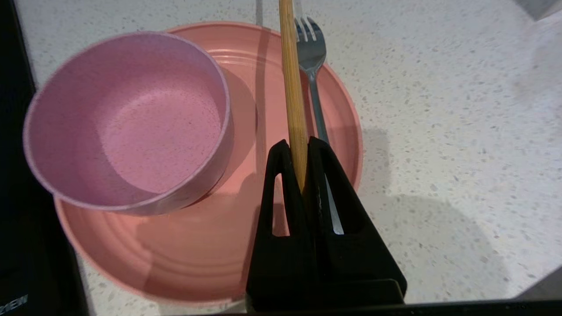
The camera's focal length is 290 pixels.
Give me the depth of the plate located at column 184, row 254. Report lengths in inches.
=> Approximately 7.3in.
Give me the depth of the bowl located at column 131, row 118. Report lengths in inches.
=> Approximately 8.4in.
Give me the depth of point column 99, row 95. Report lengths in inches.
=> Approximately 7.8in.
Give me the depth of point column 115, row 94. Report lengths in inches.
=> Approximately 8.1in.
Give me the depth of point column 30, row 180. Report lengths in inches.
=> Approximately 8.1in.
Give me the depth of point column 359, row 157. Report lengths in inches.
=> Approximately 7.4in.
